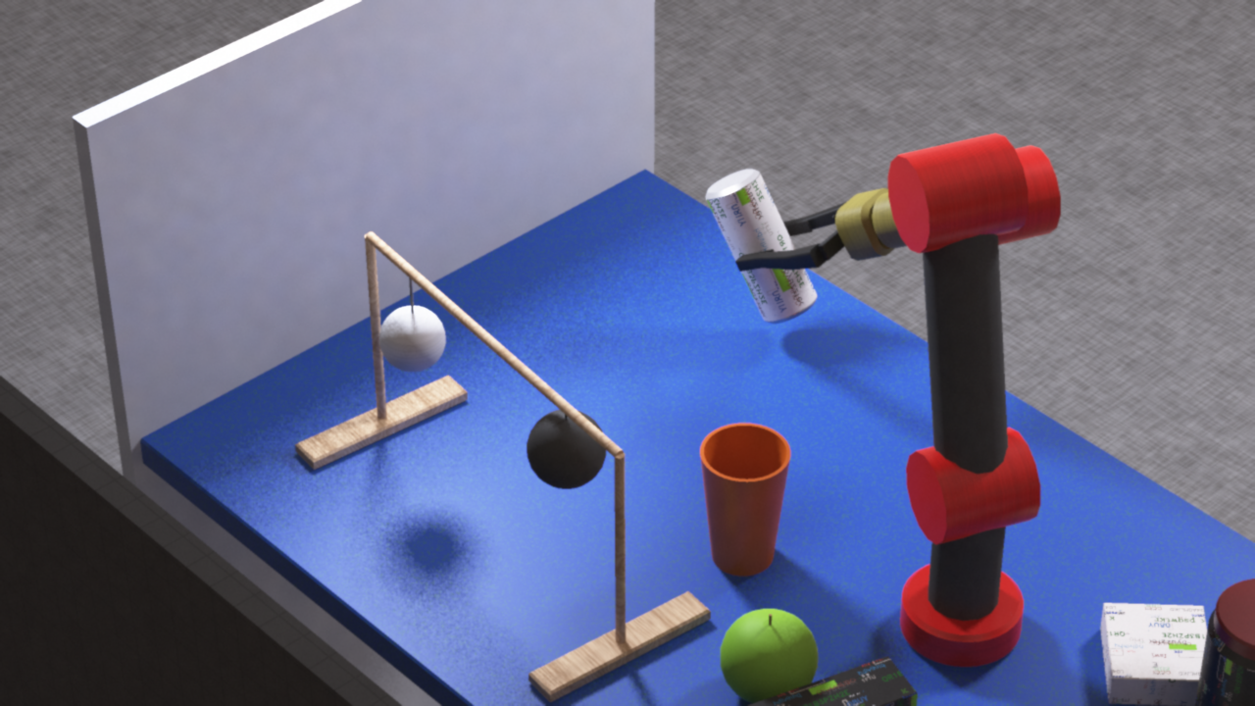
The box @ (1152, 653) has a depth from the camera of 2.37m.
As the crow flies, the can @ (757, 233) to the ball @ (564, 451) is 0.42m.
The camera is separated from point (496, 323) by 2.75m.
